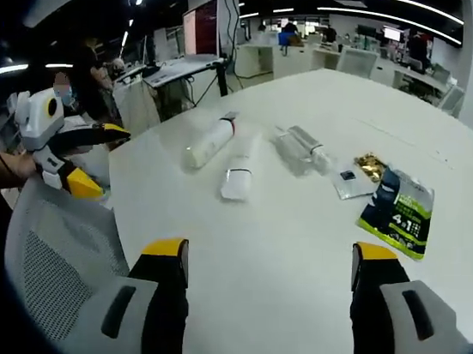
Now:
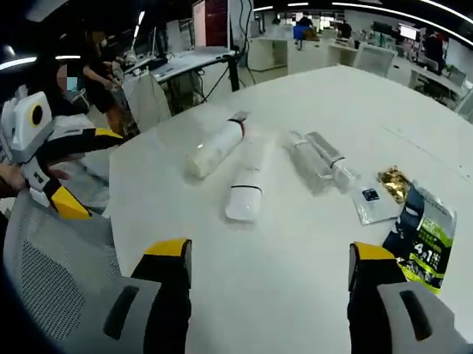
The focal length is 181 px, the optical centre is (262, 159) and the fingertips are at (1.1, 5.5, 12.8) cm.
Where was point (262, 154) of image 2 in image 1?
[250, 146]
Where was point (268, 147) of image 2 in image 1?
[255, 140]
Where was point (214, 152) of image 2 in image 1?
[208, 145]
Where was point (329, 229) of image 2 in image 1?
[311, 204]
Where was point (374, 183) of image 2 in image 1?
[351, 165]
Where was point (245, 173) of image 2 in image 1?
[236, 160]
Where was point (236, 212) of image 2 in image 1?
[230, 191]
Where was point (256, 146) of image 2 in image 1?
[245, 140]
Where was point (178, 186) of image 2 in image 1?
[176, 177]
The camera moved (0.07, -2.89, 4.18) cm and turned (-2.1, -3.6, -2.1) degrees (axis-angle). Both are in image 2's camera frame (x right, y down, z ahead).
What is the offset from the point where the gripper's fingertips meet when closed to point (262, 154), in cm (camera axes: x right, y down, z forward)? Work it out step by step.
Same point in image 1: (250, 146)
Lens distortion: small
With the camera's turn undone = (250, 146) rotated by (2.1, 3.6, 2.1) degrees = (262, 139)
Shift in y = 139 - 154 = -15 px
Pixels from centre = 139 - 159 = -20 px
Depth = (focal length * move down - pixels from centre * move ahead) / shift = (181 * (-2.89) - (-20) * 4.18) / (-15) = (-523.09 - (-83.6)) / (-15) = -439.49 / (-15) = 29.3 cm
Right of the camera = (x - centre x) * depth / focal length = (262 - 262) * 29.3 / 181 = 0.0 cm
Down from the camera = (y - centre y) * depth / focal length = (154 - 159) * 29.3 / 181 = -0.8 cm
From the fingertips = (right, down, depth) - fingertips = (0.0, -0.8, 29.3) - (1.1, 5.5, 12.8) = (-1.1, -6.3, 16.5) cm
Would the fingertips close on that exact spot? no
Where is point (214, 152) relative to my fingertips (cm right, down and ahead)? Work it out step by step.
Same point in image 1: (208, 145)
Lens distortion: small
With the camera's turn undone = (208, 145) rotated by (2.1, 3.6, 2.1) degrees = (221, 137)
Shift in y = 137 - 152 = -15 px
Pixels from centre = 137 - 159 = -22 px
Depth = (focal length * move down - pixels from centre * move ahead) / shift = (181 * (-2.89) - (-22) * 4.18) / (-15) = (-523.09 - (-91.96)) / (-15) = -431.13 / (-15) = 28.7 cm
Right of the camera: about -7.9 cm
Down from the camera: about -1.2 cm
From the fingertips = (right, down, depth) - fingertips = (-7.9, -1.2, 28.7) - (1.1, 5.5, 12.8) = (-9.0, -6.7, 15.9) cm
Would the fingertips close on that exact spot? no
